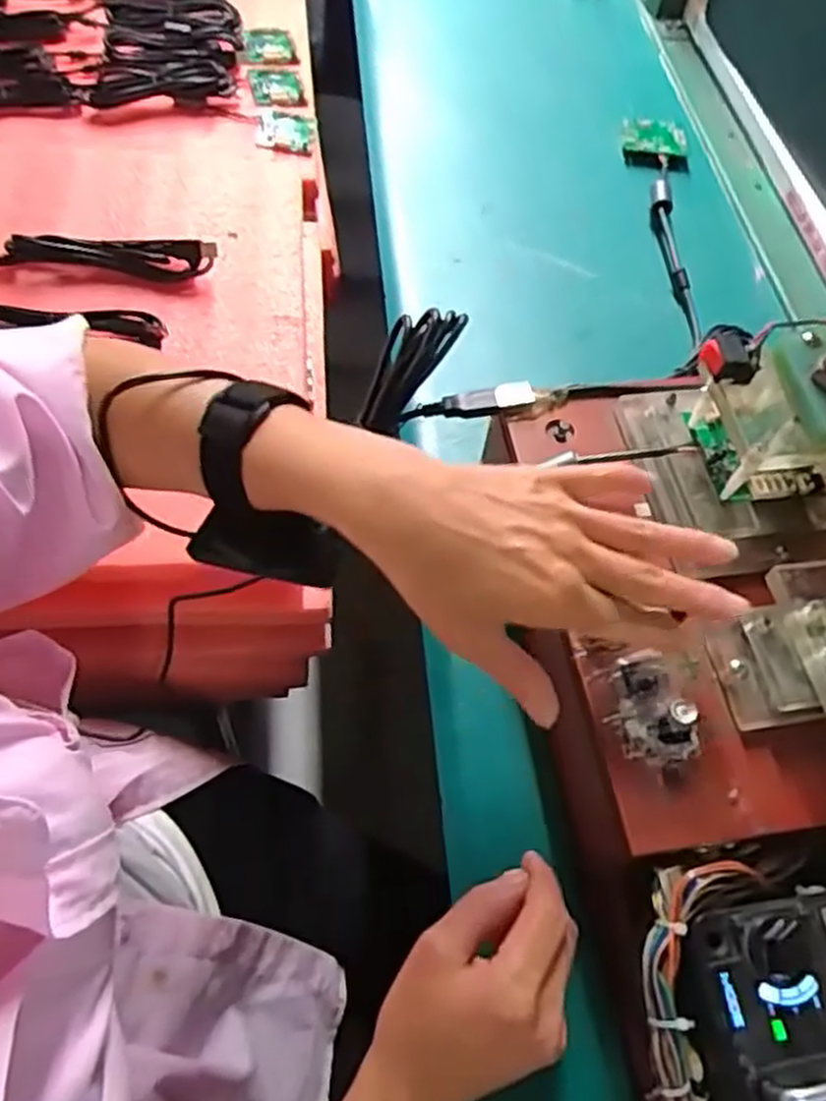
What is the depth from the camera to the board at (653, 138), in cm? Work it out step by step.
Edges: (620, 134), (687, 141)
True size parallel to the image plane ≈ 6.0 cm
Size in the image = √((687 − 620)² + (141 − 134)²) = 67 px
Focal length ≈ 770 px
Distance from the camera = focal length × true size / size in the image = 770 × 6.0 / 67 = 69.0 cm
